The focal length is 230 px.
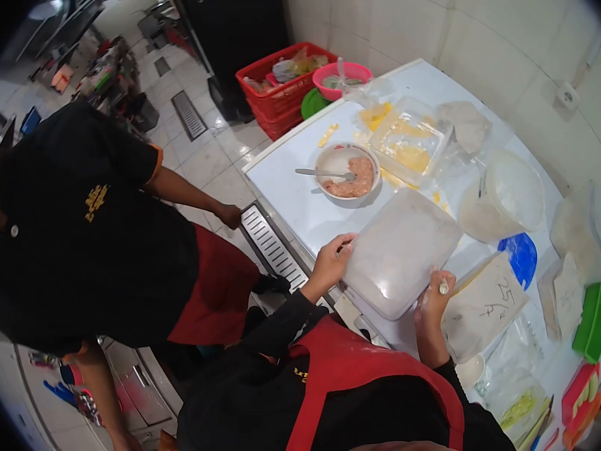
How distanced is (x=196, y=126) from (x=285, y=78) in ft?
3.453

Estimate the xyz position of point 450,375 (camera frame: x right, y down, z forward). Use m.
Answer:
(0.267, 0.273, 0.289)

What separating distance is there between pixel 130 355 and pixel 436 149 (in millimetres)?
1211

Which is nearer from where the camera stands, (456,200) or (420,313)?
(420,313)

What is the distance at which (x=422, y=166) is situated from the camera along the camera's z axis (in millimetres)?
524

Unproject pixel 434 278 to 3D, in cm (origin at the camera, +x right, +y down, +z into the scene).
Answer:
(23.0, 9.3, 34.6)

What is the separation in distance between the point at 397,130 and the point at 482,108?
40.0cm

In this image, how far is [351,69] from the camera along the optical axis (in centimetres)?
101.1

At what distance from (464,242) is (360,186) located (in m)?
0.299

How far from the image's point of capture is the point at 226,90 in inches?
55.46

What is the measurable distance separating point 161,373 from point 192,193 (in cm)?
60.7

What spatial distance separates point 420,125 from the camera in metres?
0.566

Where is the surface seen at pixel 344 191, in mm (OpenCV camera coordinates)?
(92, -73, 484)

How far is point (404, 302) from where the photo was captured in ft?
1.185

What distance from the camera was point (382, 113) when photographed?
23.63 inches

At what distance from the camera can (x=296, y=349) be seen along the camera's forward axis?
16.04 inches

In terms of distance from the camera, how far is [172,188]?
1.774 feet

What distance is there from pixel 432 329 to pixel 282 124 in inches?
57.14

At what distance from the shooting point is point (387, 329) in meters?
0.434
